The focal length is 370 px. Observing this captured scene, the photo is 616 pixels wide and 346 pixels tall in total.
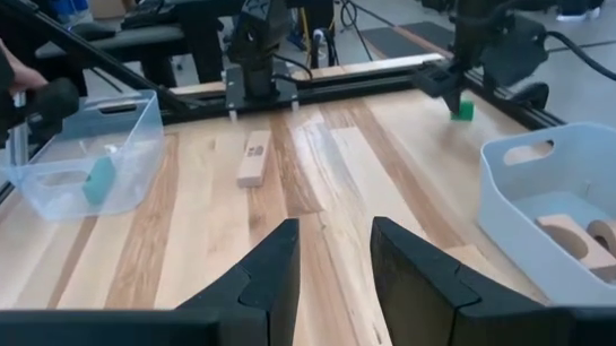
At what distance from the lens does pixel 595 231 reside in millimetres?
332

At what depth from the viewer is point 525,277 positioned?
12.49 inches

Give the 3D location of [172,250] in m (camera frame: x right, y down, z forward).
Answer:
(-0.139, 0.079, 0.373)

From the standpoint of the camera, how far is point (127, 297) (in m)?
0.327

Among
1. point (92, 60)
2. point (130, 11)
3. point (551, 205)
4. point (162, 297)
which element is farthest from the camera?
point (130, 11)

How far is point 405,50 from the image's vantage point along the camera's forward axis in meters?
3.362

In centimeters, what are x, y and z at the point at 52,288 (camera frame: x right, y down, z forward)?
(-24.3, 11.0, 34.0)

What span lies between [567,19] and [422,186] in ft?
15.627

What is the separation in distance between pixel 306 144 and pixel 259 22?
0.644 feet

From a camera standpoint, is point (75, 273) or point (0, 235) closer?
point (75, 273)

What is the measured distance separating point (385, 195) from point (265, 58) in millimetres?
314

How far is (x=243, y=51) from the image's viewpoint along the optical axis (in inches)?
22.67

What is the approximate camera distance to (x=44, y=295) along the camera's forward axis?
33.5 centimetres

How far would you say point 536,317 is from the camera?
0.137 feet

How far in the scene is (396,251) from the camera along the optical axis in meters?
0.082

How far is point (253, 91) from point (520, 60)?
0.396 metres

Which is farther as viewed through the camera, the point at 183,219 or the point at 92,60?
the point at 92,60

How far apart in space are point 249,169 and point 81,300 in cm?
22.5

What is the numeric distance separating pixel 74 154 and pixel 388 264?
59.3cm

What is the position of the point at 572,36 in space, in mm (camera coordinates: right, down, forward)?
(2516, -1297, 3497)

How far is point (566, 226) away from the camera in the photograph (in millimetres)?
322

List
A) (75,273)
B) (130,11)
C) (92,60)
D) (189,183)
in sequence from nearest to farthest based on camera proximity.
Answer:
(75,273) → (189,183) → (92,60) → (130,11)

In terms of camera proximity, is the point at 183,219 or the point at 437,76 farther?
the point at 437,76
